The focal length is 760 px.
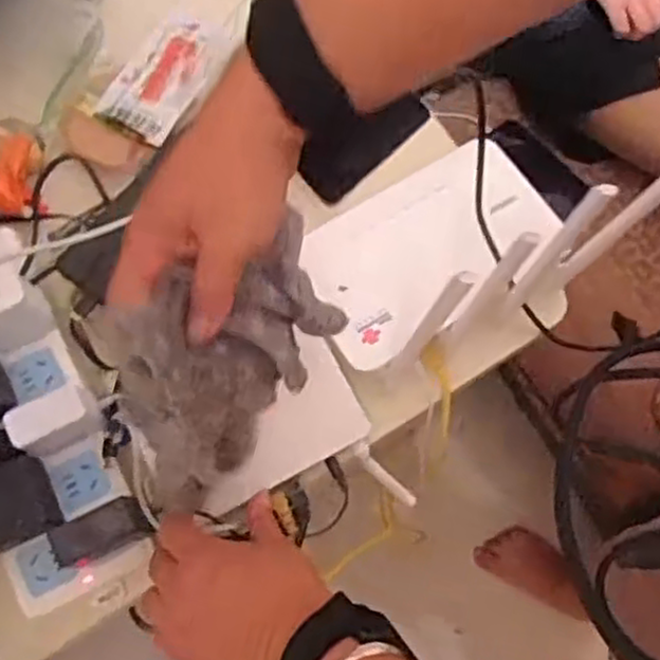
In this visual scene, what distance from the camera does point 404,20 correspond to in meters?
0.328

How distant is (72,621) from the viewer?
535 mm

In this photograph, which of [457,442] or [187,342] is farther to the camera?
[457,442]

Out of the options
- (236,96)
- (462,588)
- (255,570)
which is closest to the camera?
(236,96)

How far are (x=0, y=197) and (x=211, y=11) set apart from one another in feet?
0.779

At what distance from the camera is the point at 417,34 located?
33.3cm

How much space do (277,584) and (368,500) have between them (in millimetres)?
1101

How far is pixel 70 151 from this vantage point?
24.39 inches

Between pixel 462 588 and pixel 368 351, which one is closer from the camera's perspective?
pixel 368 351

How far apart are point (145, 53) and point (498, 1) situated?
0.402m

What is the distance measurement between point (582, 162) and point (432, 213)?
1.653 ft

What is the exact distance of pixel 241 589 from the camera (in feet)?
1.400

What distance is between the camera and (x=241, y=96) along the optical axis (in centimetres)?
33.6

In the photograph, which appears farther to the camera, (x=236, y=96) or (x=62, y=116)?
(x=62, y=116)

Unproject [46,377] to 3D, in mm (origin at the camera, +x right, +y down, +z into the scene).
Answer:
(-204, 34, 555)

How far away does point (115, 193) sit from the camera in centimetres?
59.8

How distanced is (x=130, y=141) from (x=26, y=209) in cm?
9.5

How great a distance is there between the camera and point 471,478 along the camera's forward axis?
1.503 metres

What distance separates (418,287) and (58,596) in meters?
0.333

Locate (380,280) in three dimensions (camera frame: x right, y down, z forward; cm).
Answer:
(3.8, -3.7, 57.7)

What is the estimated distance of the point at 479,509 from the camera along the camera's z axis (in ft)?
4.918

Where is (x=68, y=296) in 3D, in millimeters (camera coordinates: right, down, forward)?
(-196, -25, 582)

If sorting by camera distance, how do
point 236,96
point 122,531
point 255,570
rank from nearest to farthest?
point 236,96, point 255,570, point 122,531
